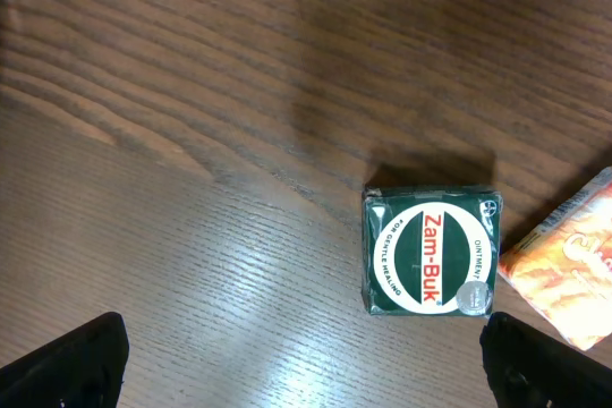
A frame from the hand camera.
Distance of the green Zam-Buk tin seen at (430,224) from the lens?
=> About 0.172 m.
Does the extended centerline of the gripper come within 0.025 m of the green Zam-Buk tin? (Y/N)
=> N.
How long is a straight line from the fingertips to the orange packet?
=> About 0.147 m.
